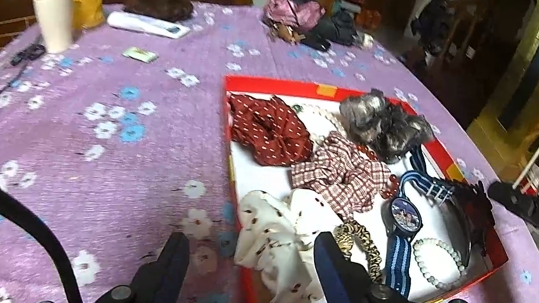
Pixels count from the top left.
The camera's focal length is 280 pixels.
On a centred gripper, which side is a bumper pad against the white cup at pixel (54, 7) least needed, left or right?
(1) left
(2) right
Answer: 2
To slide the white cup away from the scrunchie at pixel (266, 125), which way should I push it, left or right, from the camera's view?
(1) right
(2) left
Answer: 2
